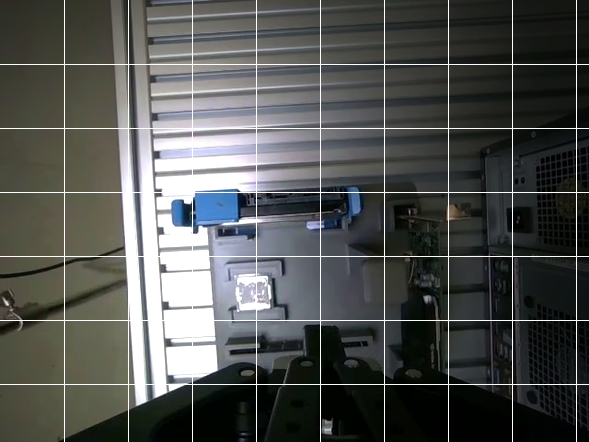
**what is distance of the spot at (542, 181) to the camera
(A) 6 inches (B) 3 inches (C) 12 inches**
C

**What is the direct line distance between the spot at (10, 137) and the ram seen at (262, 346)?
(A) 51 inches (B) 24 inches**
A

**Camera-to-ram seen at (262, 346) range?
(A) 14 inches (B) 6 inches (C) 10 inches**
A

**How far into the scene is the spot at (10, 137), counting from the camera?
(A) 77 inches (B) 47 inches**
B

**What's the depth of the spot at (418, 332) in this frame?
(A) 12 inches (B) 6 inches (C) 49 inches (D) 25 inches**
A

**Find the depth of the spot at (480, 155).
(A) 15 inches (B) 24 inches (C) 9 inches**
A

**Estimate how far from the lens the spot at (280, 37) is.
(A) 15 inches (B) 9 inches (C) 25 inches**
A

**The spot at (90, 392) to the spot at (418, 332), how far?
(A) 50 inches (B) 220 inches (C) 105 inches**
A

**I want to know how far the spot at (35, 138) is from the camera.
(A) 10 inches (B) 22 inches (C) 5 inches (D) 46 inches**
D

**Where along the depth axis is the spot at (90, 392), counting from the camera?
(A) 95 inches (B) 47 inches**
B

